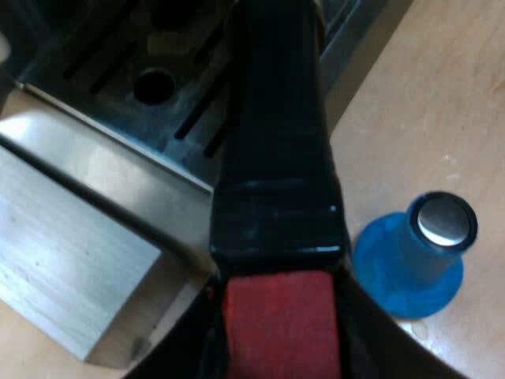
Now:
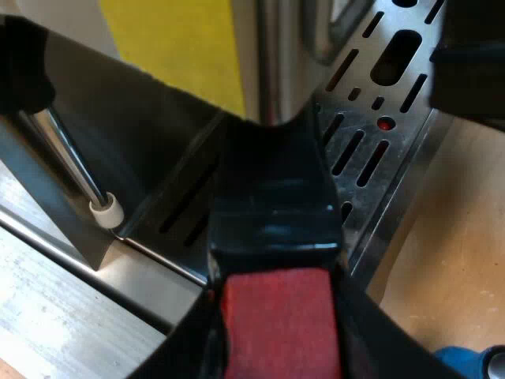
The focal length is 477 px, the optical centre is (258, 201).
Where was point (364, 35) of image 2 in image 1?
out of view
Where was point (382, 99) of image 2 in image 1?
out of view
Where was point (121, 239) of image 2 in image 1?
[21, 86]
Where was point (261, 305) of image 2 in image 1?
moved
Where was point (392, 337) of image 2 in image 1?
on the gripper
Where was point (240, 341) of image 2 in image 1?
moved
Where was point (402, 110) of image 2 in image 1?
out of view
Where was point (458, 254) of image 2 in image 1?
[421, 117]
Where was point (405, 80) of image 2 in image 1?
out of view
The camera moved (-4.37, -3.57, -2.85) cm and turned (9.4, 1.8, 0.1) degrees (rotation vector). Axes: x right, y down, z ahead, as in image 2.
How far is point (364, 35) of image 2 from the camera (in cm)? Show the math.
Same point in image 1: out of view, so can't triangulate
Depth ~ 33.5 cm
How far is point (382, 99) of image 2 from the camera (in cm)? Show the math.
Same point in image 1: out of view, so can't triangulate
Depth ~ 30.1 cm
